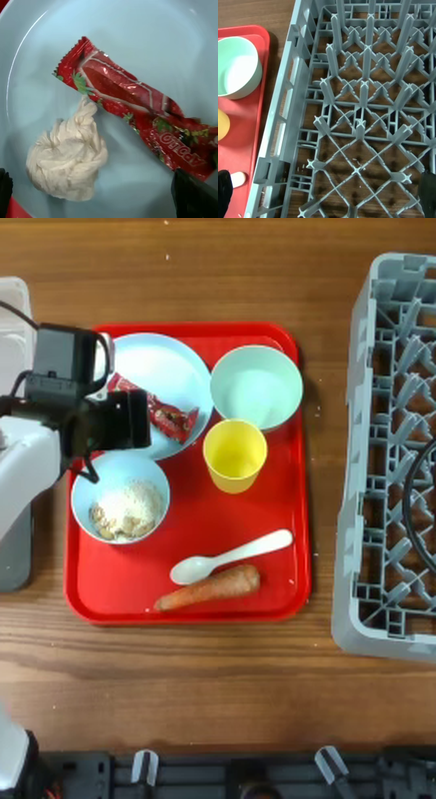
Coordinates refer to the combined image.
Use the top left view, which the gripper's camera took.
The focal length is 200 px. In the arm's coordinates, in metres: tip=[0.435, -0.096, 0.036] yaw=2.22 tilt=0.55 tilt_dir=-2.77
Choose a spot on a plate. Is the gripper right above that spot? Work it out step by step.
Plate: pixel (19, 73)
Spot straight below the gripper: (85, 170)
Error right in the image ≈ -0.040 m
Error up in the image ≈ 0.058 m
Image right, in the arm's axes = (cos(yaw), sin(yaw)) = (cos(2.22), sin(2.22)) = (-0.605, 0.797)
Image up, in the arm's axes = (-sin(yaw), cos(yaw)) = (-0.797, -0.605)
Move = error right × image right + error up × image up = -0.040 × (-0.605, 0.797) + 0.058 × (-0.797, -0.605) = (-0.022, -0.067) m
Target = tip + move = (0.435, -0.096) + (-0.022, -0.067) = (0.413, -0.163) m
Length of the move = √((-0.022)² + (-0.067)²) = 0.071 m
Lined up (within 0.02 m)? 0.071 ≥ 0.02, so no
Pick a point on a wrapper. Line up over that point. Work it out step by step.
Wrapper: pixel (140, 103)
Spot straight below the gripper: (85, 170)
Error right in the image ≈ 0.031 m
Error up in the image ≈ 0.039 m
Image right, in the arm's axes = (cos(yaw), sin(yaw)) = (cos(2.22), sin(2.22)) = (-0.605, 0.797)
Image up, in the arm's axes = (-sin(yaw), cos(yaw)) = (-0.797, -0.605)
Move = error right × image right + error up × image up = 0.031 × (-0.605, 0.797) + 0.039 × (-0.797, -0.605) = (-0.050, 0.001) m
Target = tip + move = (0.435, -0.096) + (-0.050, 0.001) = (0.385, -0.095) m
Length of the move = √((-0.050)² + 0.001²) = 0.050 m
Lined up before the move (within 0.02 m)? 0.050 ≥ 0.02, so no
